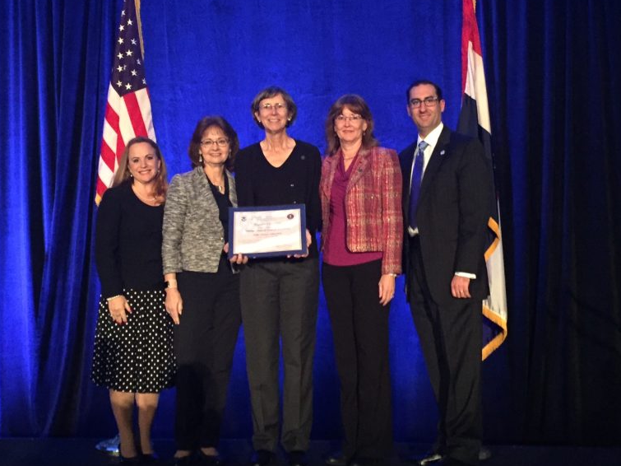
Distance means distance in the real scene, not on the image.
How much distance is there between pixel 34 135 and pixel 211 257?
1.98 m

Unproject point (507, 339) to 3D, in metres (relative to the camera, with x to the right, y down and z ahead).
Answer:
(1.16, 0.63, 4.40)

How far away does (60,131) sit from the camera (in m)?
4.58

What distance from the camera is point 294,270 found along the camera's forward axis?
3.34 m

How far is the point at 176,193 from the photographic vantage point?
3400mm

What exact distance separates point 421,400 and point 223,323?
5.41 feet

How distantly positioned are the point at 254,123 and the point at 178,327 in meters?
1.72

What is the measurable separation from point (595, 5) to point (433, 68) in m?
1.02

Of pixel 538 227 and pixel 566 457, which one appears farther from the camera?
pixel 538 227

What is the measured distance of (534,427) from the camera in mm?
4367

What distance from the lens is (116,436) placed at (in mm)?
3990

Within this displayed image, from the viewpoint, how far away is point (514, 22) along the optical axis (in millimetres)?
4476

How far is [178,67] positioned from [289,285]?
2.02 metres

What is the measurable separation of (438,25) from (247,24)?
121 cm

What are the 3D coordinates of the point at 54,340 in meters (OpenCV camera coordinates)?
(-1.55, 0.65, 4.53)

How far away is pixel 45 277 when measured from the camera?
4.54 meters

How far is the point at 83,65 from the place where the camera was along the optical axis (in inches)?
183

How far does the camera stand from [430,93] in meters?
3.33

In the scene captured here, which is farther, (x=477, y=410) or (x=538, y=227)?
(x=538, y=227)

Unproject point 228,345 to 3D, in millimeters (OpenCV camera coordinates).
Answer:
(-378, 515, 3440)

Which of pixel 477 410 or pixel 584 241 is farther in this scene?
pixel 584 241
